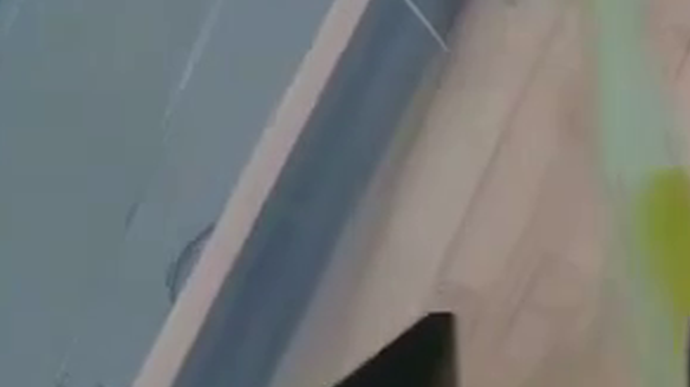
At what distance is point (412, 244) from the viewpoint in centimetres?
23.6

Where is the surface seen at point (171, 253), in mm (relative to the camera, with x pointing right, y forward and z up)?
(-53, 258, -19)

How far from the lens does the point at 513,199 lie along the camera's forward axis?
22.8cm

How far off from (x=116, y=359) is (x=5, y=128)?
0.091 metres

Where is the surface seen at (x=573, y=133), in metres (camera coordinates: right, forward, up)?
(0.070, 0.227, 0.019)

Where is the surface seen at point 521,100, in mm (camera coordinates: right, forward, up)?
(55, 234, 29)

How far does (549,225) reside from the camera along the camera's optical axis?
223 mm

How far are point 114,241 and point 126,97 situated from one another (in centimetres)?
4.9

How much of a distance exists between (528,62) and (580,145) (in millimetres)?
32

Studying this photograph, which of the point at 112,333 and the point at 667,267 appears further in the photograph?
the point at 112,333

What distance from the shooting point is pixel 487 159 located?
0.766ft

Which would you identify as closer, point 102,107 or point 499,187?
point 499,187

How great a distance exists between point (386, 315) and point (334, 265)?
0.023 meters

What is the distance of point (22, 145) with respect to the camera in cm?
28.5

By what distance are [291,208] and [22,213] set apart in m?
0.097

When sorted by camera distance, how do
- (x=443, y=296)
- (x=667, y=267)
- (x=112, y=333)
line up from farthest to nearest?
(x=112, y=333), (x=443, y=296), (x=667, y=267)

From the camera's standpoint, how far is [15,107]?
289 mm

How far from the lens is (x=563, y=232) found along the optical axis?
0.726ft

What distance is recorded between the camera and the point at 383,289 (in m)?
0.235

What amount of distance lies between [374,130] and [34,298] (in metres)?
0.124

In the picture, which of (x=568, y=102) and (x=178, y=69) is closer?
(x=568, y=102)

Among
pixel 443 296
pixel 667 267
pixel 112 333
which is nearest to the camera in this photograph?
pixel 667 267

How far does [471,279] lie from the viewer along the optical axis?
22.7 centimetres
